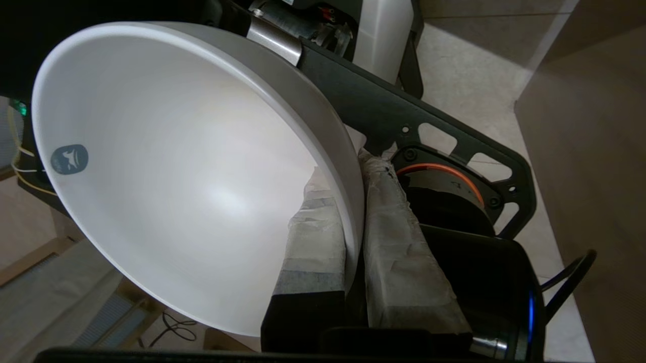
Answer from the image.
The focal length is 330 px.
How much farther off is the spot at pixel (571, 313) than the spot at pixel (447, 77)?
Just about 20 centimetres.
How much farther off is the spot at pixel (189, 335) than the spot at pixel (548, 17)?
Just about 94 centimetres.
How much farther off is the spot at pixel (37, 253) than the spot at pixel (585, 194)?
Just about 118 centimetres.
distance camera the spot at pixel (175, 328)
It's roughly 156 centimetres from the lens.
